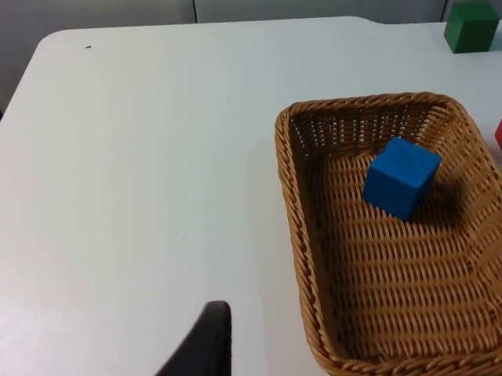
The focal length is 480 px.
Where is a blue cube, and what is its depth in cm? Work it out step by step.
Position in the image: (401, 171)
Edge pixels: (383, 209), (415, 145)
Size in the image = sqrt((415 - 383)**2 + (209 - 145)**2) = 72 px
Actual size ~ 7.0 cm
Distance = focal length * actual size / size in the image = 480 * 7.0 / 72 = 46.7 cm
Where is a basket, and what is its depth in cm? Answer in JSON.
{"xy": [401, 297], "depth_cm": 42.5}
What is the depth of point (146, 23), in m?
0.83
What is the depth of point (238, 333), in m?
0.42
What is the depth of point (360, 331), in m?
0.41
